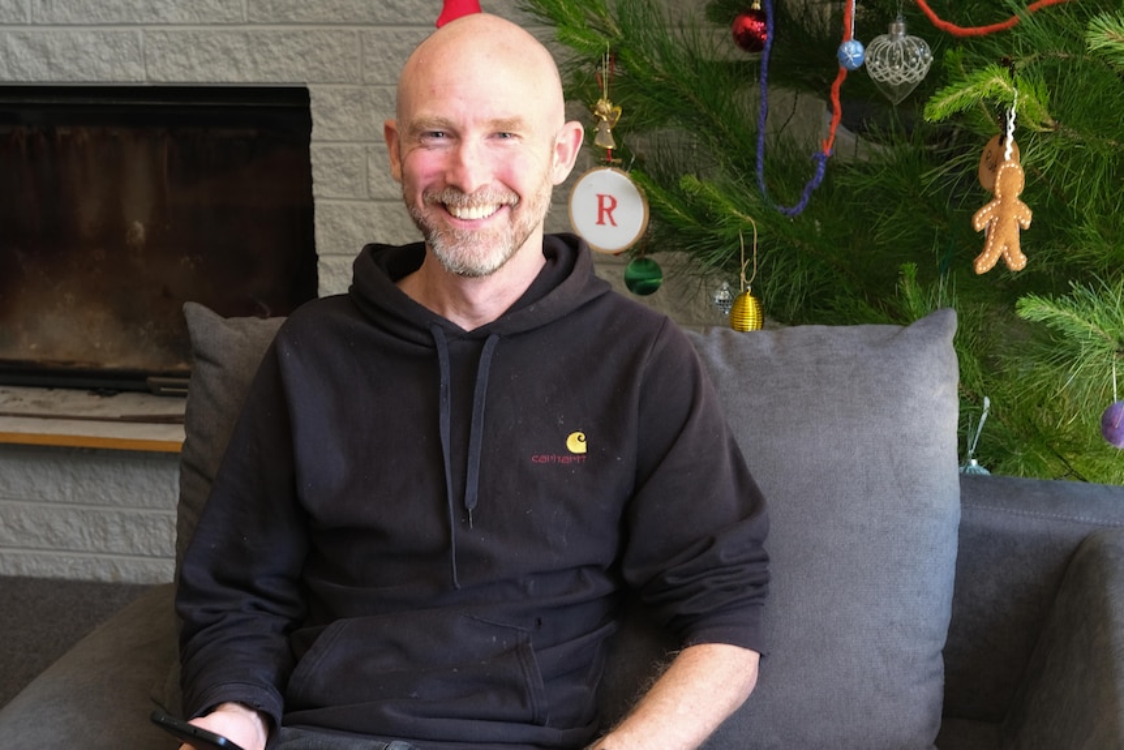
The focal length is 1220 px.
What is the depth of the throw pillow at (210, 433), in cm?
140.4
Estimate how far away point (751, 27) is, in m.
1.596
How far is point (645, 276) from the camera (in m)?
1.818
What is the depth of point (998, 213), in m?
1.323
